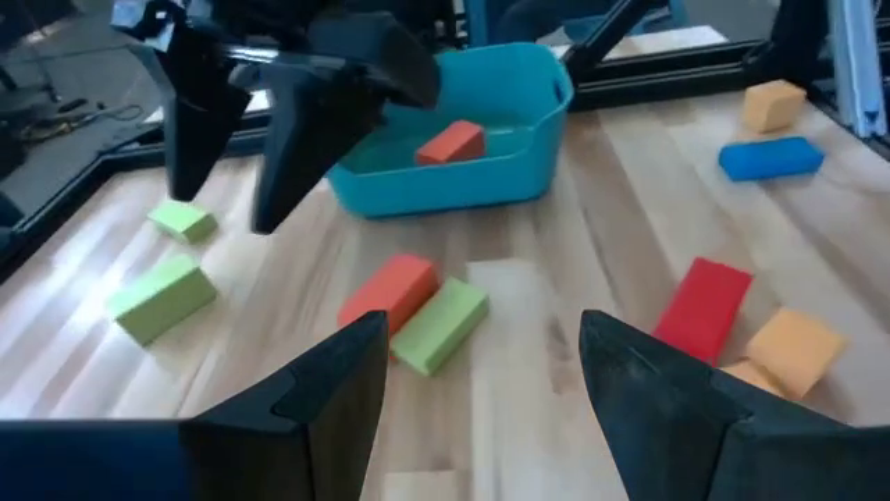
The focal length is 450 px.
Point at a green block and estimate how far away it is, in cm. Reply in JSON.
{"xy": [431, 336], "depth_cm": 26.2}
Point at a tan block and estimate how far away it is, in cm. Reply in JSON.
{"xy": [796, 347], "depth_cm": 20.7}
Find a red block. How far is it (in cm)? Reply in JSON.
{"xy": [697, 320], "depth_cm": 22.4}
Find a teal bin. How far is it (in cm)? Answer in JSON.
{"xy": [505, 81], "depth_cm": 40.9}
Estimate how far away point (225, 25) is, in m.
0.204
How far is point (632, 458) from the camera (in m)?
0.084
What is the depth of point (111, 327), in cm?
33.0
